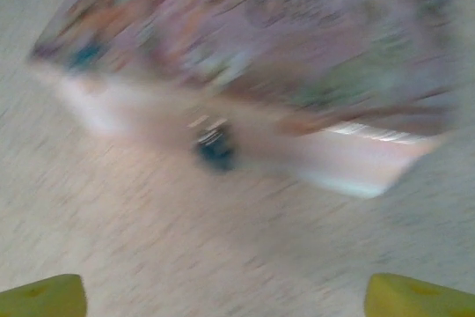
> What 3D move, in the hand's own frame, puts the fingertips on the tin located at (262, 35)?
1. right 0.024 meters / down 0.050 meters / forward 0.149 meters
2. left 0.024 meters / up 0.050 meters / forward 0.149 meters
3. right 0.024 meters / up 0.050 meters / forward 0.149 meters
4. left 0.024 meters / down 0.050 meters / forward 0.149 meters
3.
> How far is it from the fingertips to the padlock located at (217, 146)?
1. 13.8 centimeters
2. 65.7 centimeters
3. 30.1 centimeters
1.
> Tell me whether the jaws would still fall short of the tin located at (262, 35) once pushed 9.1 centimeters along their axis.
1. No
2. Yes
2.
